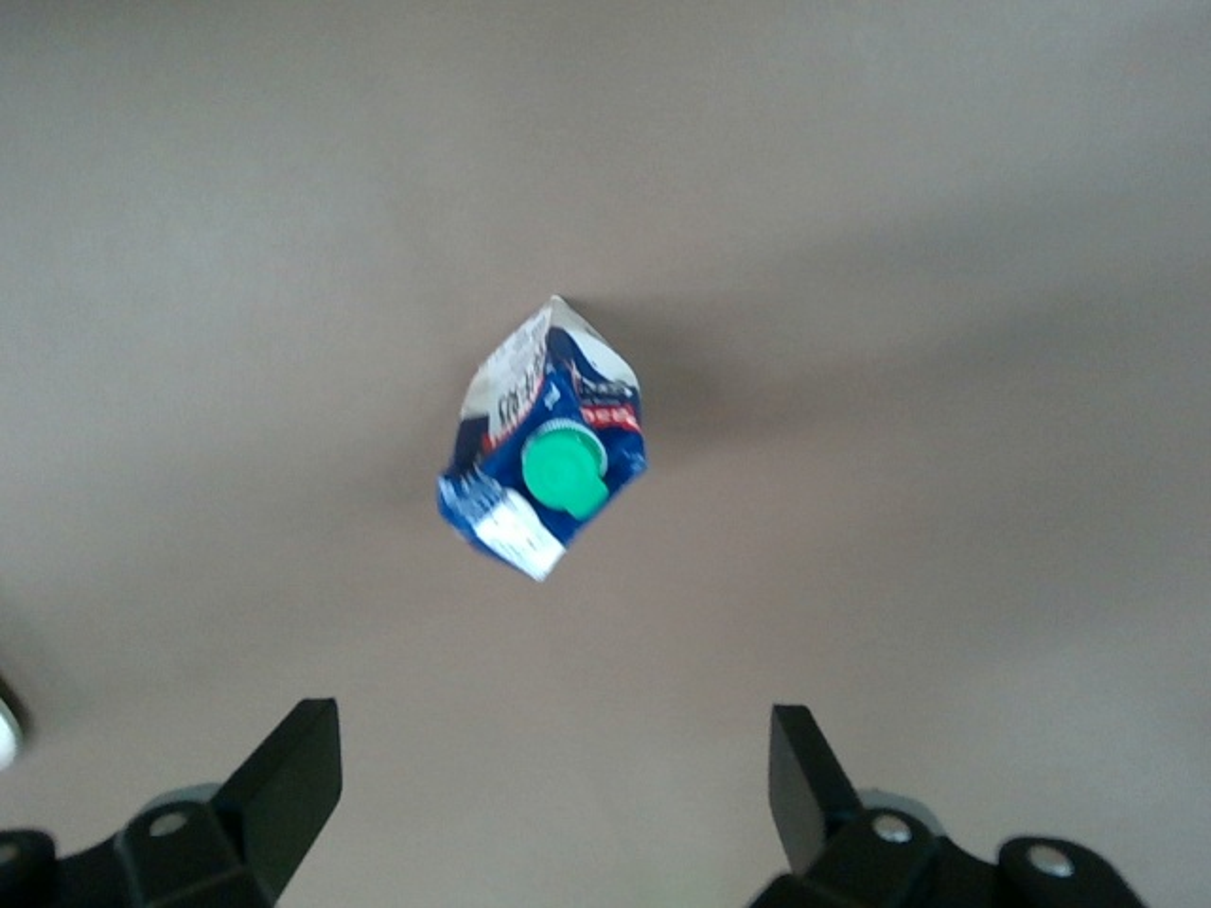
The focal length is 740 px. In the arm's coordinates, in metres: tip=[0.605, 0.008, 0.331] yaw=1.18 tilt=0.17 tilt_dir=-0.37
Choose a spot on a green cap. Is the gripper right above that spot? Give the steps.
Green cap: at (561, 454)
Spot straight below the gripper: (578, 508)
Offset right in the picture: about -0.007 m
Offset up in the picture: about 0.022 m
Picture right, in the arm's axes = (cos(yaw), sin(yaw)) = (cos(1.18), sin(1.18)) = (0.381, 0.925)
Picture up, in the arm's axes = (-sin(yaw), cos(yaw)) = (-0.925, 0.381)
Move = offset right * picture right + offset up * picture up = -0.007 * (0.381, 0.925) + 0.022 * (-0.925, 0.381) = (-0.023, 0.002) m
Target = tip + move = (0.605, 0.008) + (-0.023, 0.002) = (0.582, 0.010) m
Length of the move = sqrt((-0.023)^2 + 0.002^2) = 0.023 m
Lined up (within 0.02 m)? 0.023 >= 0.02, so no
